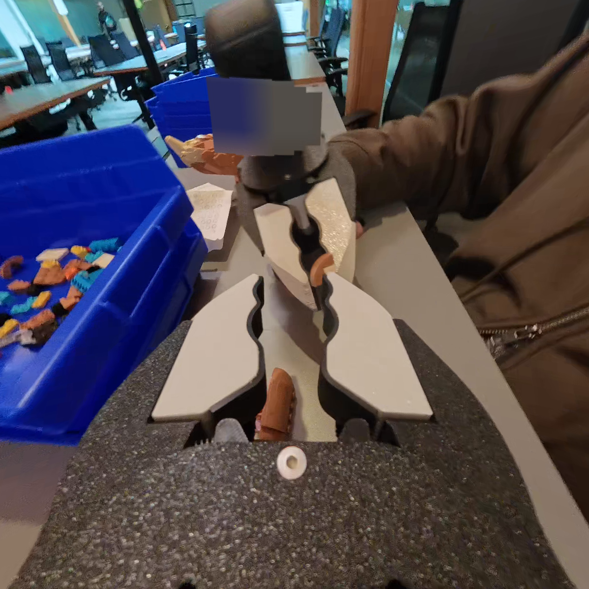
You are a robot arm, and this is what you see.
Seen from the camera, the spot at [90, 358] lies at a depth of 134 millimetres.
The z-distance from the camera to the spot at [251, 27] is 124 millimetres.
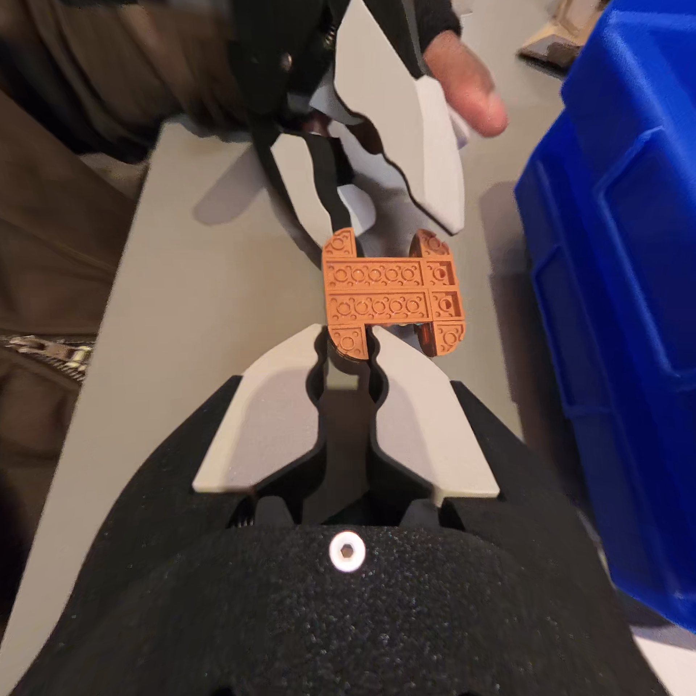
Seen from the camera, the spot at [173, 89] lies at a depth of 230 millimetres.
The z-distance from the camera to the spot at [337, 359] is 177 millimetres.
